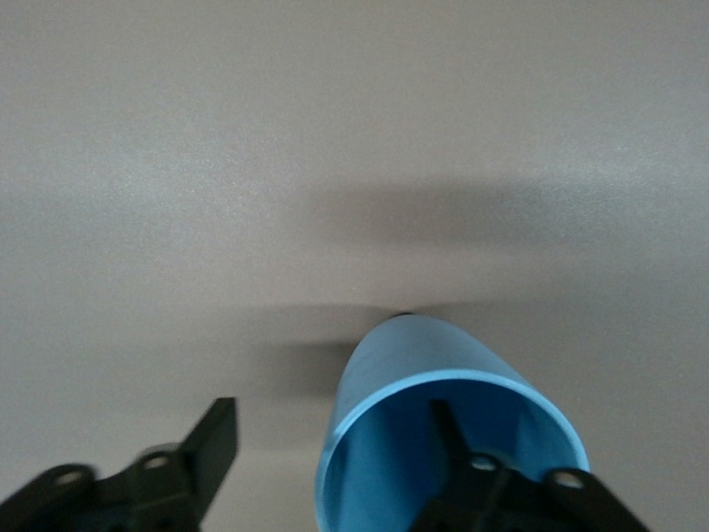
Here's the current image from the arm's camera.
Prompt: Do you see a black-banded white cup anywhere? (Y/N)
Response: N

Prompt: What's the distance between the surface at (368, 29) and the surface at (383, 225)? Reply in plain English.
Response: Roughly 0.085 meters.

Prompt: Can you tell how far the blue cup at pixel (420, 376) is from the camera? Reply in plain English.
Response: It's about 0.110 meters away.

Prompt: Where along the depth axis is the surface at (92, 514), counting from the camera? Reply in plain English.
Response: It's about 0.101 meters away.

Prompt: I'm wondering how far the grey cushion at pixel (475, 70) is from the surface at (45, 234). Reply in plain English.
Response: I can't see the grey cushion here.

